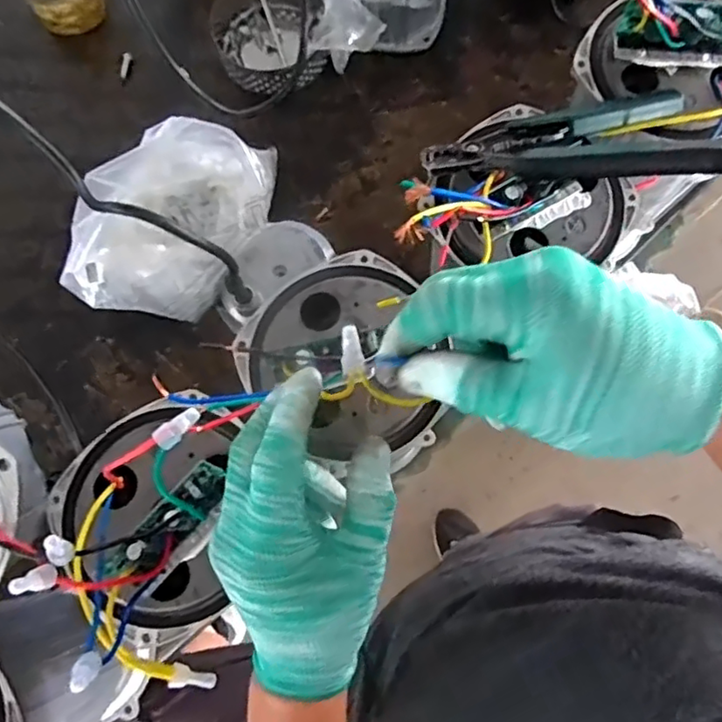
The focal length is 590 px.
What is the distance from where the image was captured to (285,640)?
0.293 meters

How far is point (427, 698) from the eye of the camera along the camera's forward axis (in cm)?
32.3

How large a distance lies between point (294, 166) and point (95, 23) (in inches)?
12.77

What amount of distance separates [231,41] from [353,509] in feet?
2.163

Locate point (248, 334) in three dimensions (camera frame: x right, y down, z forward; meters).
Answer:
(-0.074, -0.017, 0.395)

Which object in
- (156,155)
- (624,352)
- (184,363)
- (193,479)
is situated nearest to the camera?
(624,352)

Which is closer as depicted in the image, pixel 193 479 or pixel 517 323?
pixel 517 323

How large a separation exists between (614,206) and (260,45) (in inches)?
20.72

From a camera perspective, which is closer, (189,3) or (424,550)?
(189,3)

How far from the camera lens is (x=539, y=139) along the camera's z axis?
39.4 cm

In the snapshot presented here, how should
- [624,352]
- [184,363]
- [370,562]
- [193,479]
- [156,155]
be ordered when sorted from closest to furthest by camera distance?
1. [624,352]
2. [370,562]
3. [193,479]
4. [156,155]
5. [184,363]

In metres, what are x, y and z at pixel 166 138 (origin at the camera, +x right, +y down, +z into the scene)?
(-0.182, -0.209, 0.569)

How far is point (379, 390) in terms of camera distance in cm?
30.3

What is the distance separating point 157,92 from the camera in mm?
730

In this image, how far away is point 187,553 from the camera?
0.359 m

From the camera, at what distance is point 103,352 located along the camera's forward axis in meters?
0.638

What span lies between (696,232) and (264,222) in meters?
1.313

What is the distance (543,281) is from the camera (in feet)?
0.747

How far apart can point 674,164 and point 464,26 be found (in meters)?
0.482

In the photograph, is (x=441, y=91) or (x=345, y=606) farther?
(x=441, y=91)

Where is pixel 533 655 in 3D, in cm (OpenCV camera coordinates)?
(8.7, 14.8, 29.2)

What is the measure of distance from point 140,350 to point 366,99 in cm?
39.3

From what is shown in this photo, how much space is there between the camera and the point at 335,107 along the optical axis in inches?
27.86
